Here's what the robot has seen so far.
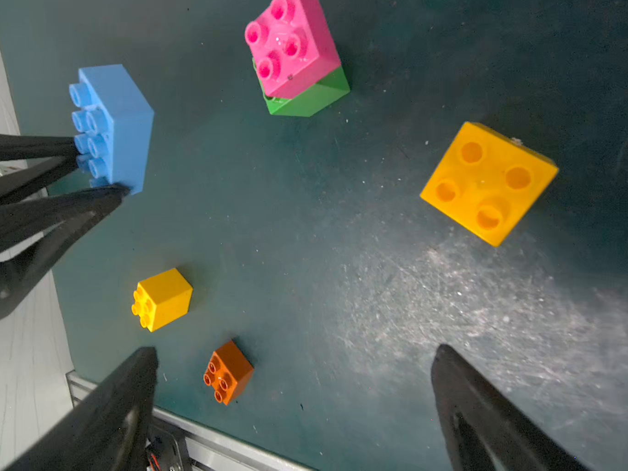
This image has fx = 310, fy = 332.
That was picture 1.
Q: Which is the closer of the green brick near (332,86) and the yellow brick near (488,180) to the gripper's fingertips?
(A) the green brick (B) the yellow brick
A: (B)
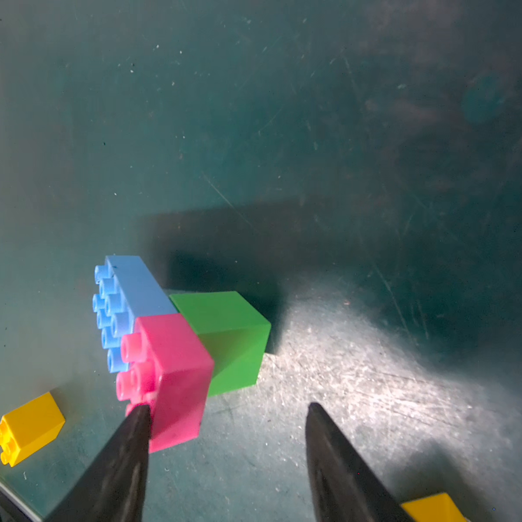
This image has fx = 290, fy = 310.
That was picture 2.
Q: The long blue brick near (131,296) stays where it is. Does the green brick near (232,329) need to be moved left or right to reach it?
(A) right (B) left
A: (B)
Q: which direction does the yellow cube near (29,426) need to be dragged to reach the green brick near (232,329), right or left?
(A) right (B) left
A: (A)
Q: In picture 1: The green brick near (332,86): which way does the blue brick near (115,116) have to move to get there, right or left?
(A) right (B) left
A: (A)
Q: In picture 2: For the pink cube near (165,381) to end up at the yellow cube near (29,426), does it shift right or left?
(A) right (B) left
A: (B)
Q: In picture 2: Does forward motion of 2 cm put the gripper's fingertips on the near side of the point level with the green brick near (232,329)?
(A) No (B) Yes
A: (B)
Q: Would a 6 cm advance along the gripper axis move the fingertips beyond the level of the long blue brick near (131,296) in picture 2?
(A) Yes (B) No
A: (A)
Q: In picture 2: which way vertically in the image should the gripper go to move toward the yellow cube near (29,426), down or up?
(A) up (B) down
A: (B)
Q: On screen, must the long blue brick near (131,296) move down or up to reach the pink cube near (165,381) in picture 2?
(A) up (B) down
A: (B)
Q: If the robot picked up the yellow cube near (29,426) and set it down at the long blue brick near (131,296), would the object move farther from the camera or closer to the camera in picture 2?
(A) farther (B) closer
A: (B)
